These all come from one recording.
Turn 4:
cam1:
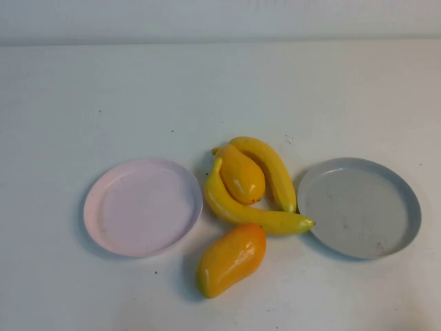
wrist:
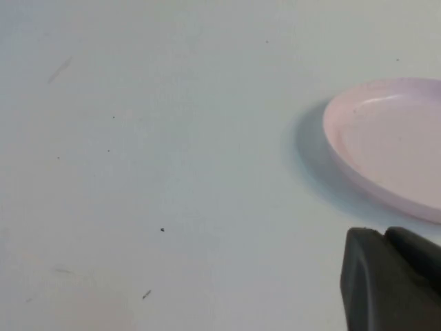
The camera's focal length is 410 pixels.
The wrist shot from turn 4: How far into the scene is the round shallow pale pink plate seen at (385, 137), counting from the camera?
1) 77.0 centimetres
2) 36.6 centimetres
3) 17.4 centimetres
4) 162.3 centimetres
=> 2
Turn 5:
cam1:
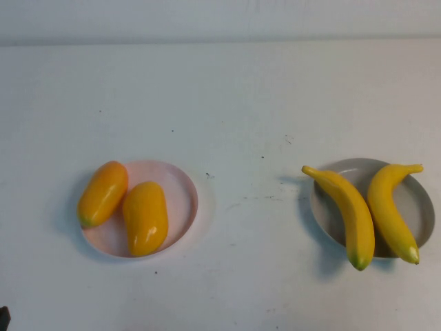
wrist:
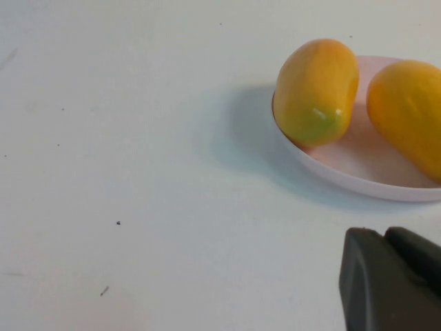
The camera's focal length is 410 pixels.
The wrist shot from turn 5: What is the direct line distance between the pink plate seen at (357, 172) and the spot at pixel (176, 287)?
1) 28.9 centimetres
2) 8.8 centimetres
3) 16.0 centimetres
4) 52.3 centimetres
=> 3
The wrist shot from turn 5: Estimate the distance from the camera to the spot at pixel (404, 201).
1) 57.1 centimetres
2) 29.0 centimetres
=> 2
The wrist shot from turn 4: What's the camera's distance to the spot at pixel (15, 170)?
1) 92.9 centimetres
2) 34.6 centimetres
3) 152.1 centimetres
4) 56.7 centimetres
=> 2
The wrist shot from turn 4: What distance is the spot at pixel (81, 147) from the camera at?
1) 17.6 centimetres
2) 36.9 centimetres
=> 2
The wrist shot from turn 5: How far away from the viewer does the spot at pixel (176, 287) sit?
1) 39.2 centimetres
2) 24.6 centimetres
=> 2
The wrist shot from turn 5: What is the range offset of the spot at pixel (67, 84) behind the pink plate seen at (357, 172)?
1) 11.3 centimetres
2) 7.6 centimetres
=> 1
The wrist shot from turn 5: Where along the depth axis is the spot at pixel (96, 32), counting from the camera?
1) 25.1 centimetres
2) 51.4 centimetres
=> 2
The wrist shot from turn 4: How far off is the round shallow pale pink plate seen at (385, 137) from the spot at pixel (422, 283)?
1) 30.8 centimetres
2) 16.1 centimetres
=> 1
